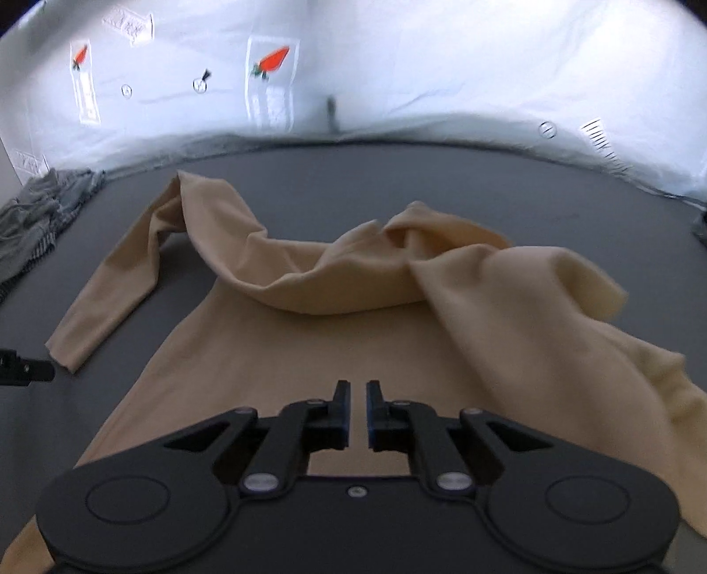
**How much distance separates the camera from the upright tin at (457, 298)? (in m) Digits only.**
Upright tin not visible.

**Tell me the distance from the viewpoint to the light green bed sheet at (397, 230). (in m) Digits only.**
Not visible.

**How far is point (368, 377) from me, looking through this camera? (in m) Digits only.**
0.18

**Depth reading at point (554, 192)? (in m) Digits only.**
0.35

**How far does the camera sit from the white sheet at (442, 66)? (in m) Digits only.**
0.36

